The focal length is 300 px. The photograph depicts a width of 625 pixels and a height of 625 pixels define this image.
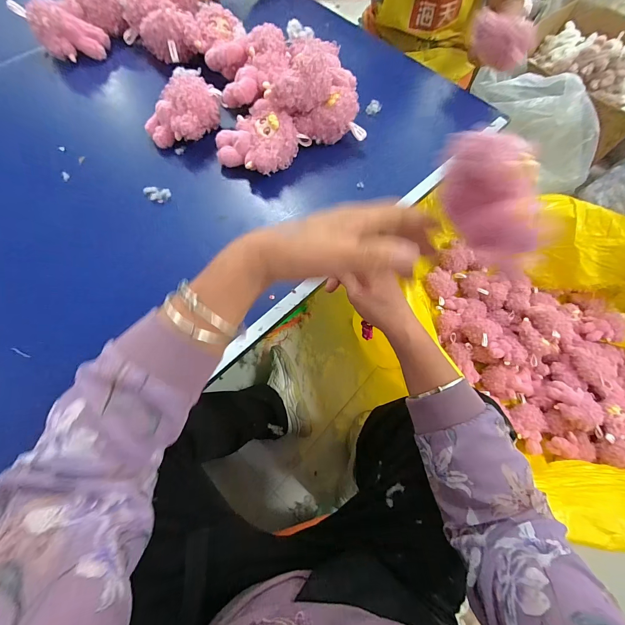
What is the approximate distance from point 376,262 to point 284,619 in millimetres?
324

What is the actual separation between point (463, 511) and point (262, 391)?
0.520 m

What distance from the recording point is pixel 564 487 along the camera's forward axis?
2.042 ft

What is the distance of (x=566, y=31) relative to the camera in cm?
112.3

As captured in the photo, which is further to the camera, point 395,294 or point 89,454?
point 395,294

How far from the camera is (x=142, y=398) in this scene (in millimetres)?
220

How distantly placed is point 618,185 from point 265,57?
1.160 metres

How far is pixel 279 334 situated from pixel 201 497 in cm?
48.7

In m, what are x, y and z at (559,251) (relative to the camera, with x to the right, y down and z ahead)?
(0.756, -0.188, 0.915)

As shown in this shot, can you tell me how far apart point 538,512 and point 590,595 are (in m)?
0.062

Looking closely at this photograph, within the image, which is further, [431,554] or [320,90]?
[320,90]

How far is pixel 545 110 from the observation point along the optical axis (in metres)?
0.874

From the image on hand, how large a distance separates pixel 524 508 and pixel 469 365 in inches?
25.58

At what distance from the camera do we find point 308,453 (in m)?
0.832

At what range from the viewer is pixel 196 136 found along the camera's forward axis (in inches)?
19.03

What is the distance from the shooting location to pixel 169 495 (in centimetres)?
52.7

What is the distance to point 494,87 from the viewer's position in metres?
1.032

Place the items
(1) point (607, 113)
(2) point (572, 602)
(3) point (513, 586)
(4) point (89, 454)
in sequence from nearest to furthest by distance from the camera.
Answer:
(4) point (89, 454), (2) point (572, 602), (3) point (513, 586), (1) point (607, 113)

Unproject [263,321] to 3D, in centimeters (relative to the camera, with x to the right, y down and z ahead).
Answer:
(-6.5, 1.2, 39.8)

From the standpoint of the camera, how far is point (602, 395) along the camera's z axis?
0.817 meters

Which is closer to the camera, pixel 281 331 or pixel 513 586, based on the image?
pixel 513 586

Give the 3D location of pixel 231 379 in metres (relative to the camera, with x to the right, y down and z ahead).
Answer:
(-0.244, 0.201, 0.894)

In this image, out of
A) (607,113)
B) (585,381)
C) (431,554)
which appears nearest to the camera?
(431,554)
